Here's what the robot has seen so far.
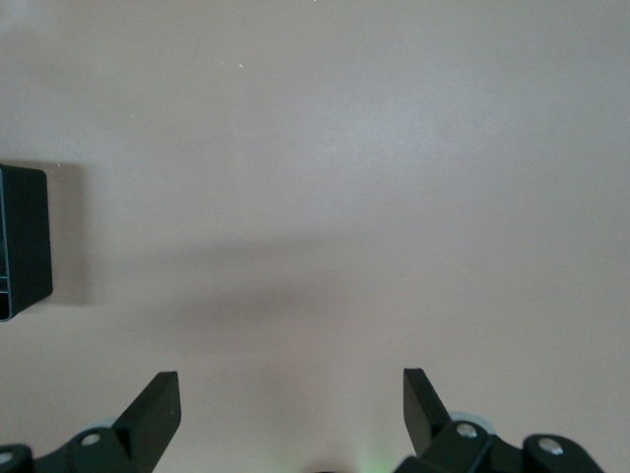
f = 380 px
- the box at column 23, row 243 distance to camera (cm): 58.4
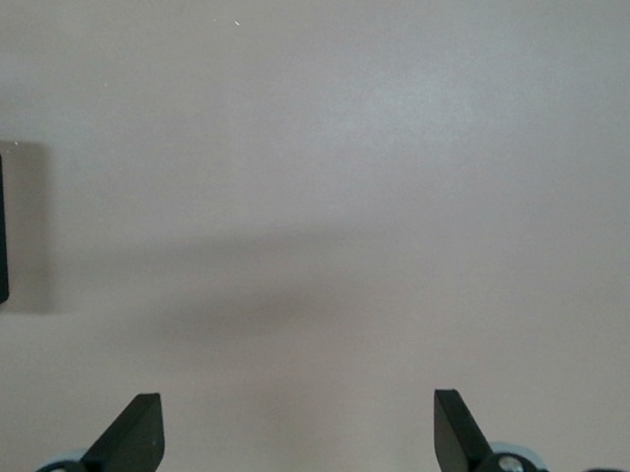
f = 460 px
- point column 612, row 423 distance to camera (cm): 65.9
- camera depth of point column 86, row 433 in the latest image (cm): 72.5
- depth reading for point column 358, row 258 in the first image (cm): 64.6
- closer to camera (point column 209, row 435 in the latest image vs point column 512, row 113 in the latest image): point column 512, row 113 in the latest image
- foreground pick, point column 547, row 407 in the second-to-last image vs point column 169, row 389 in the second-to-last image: point column 169, row 389 in the second-to-last image
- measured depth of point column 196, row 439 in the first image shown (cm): 71.4
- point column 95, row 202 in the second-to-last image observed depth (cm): 65.0
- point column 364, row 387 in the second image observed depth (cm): 67.8
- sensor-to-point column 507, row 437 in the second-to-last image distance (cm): 68.6
